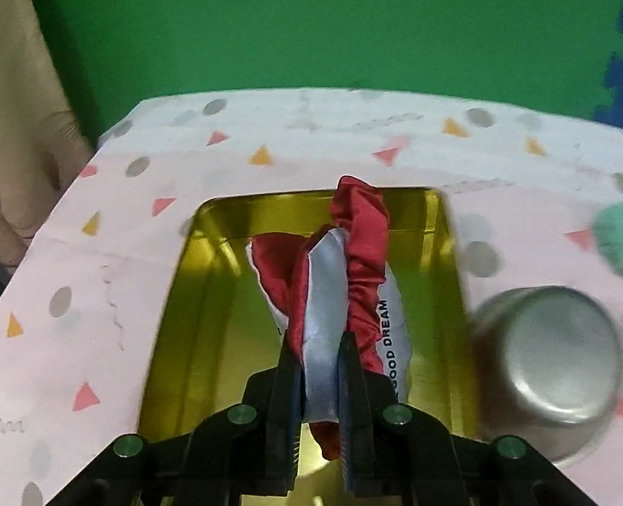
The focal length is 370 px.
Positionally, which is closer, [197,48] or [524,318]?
[524,318]

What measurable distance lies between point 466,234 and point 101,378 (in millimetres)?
301

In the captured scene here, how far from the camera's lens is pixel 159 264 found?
295mm

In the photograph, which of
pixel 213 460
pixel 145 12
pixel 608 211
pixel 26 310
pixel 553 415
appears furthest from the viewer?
pixel 145 12

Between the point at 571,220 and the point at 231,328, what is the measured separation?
0.945 ft

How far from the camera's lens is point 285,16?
35.9 cm

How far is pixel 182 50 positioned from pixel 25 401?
1.464 ft

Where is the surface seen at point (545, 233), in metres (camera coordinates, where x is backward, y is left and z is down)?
(-0.258, -0.189, -0.016)

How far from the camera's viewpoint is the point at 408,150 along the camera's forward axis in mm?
332

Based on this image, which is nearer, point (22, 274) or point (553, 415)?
point (553, 415)

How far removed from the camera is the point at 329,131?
0.366 meters

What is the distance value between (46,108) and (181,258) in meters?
0.421

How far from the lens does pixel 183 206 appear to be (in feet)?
1.092

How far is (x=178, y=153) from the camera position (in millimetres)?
387

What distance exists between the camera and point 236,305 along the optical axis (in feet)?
0.866

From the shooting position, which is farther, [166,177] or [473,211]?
[166,177]

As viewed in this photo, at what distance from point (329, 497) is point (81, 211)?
37.2 cm

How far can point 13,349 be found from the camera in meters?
0.264

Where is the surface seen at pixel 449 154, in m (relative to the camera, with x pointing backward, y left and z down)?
(-0.322, -0.128, -0.092)

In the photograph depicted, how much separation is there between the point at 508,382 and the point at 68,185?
24.68 inches

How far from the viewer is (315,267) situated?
0.122 meters

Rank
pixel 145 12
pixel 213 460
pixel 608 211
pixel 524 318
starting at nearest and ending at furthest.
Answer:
pixel 213 460, pixel 524 318, pixel 608 211, pixel 145 12

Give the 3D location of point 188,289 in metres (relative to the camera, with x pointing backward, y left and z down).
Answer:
(-0.242, 0.083, 0.025)
